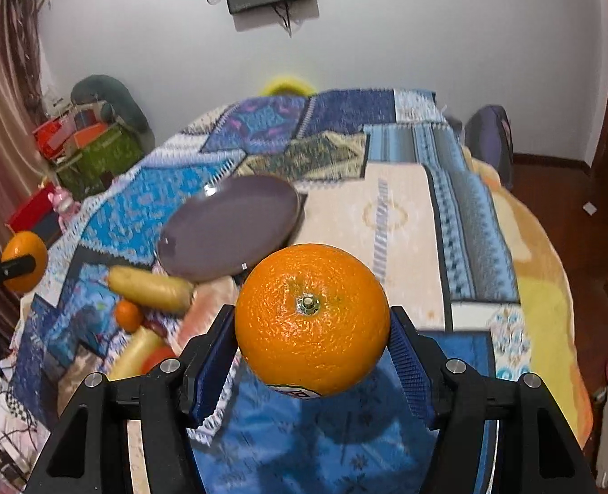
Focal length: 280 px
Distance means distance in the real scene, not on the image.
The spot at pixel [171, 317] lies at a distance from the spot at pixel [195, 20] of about 1490 millimeters.
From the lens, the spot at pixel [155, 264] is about 330 millimeters away.
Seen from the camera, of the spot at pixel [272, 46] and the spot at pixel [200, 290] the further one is the spot at pixel [272, 46].
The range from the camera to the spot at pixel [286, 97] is 660 millimeters.
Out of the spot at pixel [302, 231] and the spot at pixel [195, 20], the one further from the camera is the spot at pixel [195, 20].
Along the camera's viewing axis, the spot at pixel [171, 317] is 267 millimeters out.
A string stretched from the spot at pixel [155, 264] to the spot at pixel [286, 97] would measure 552 millimeters.
